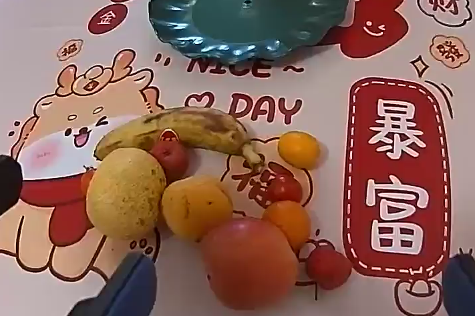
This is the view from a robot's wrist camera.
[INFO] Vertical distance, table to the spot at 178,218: 4.6 centimeters
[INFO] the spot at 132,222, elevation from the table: 4.7 centimeters
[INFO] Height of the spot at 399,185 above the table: 0.0 centimeters
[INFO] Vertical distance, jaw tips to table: 18.1 centimeters
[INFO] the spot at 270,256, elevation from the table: 5.4 centimeters
